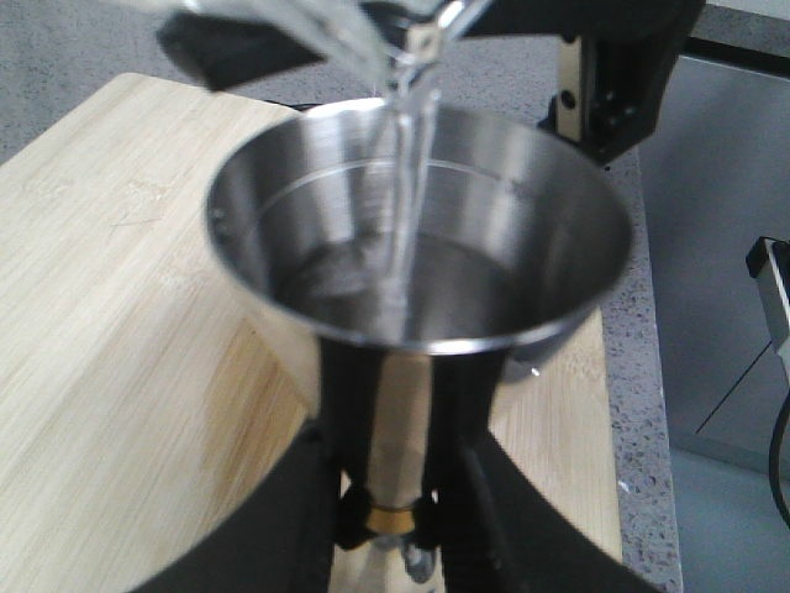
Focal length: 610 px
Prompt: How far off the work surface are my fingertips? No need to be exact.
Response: 9 centimetres

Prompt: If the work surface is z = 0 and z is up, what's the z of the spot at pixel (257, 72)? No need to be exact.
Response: 16 centimetres

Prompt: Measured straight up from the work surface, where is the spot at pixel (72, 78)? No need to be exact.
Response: 0 centimetres

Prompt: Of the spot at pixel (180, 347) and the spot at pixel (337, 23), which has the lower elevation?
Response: the spot at pixel (180, 347)

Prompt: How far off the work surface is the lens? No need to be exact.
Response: 19 centimetres

